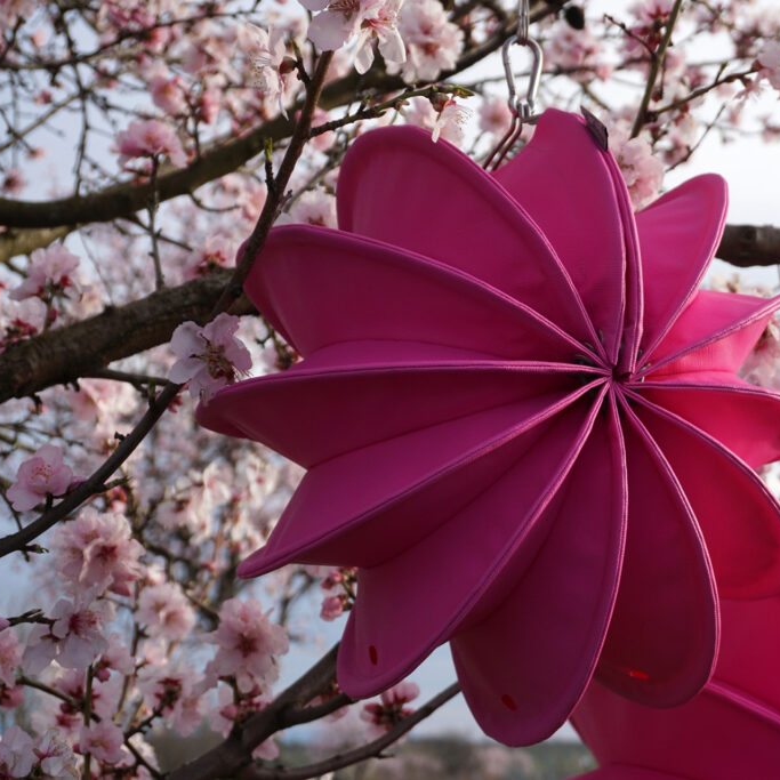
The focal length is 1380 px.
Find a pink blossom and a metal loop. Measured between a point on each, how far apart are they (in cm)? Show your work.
Pink blossom: at (97, 553), depth ≈ 70.8 cm
Metal loop: at (535, 77), depth ≈ 56.9 cm
Gap in the image plane ≈ 30.7 cm
Depth gap = 70.8 − 56.9 = 13.9 cm
Total distance = √(gap in the image plane² + depth gap²) = √(30.7² + 13.9²) = 33.7 cm
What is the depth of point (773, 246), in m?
0.829
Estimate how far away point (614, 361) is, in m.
0.494
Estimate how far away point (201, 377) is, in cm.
58.0
